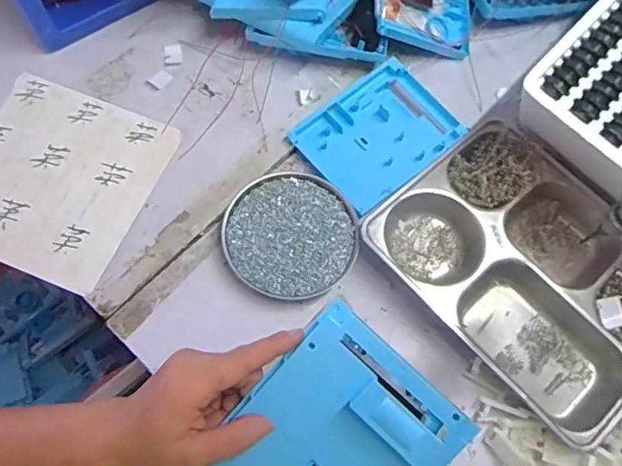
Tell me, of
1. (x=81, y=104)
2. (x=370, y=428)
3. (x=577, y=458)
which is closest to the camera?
(x=370, y=428)

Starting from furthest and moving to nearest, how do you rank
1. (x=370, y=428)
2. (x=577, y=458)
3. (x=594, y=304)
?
(x=594, y=304) > (x=577, y=458) > (x=370, y=428)

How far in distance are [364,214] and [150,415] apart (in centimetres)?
29.4

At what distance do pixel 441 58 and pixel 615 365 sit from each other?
386mm

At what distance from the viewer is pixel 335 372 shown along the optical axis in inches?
13.76

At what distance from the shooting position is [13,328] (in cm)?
110.5

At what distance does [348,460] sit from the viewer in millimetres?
349

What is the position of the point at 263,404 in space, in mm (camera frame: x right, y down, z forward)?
(-32, 116, 357)

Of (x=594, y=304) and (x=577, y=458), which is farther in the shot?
(x=594, y=304)

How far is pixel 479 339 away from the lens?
20.83 inches

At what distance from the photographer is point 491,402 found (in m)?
0.496

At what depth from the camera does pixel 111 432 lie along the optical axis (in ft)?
1.180

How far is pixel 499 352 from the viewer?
1.730 feet

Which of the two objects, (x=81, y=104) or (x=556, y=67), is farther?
(x=81, y=104)

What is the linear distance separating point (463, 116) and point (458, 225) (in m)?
0.157

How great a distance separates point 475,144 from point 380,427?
365 millimetres

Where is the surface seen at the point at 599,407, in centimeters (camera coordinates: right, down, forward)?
(26.3, 16.0, 49.6)

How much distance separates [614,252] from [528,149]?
133mm

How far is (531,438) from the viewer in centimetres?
49.5

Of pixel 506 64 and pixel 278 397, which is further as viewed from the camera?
pixel 506 64

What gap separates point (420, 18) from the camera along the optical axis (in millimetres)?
634

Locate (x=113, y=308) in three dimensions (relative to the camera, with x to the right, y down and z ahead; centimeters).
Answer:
(-19.3, 7.4, 51.2)

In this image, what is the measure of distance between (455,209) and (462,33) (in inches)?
9.83
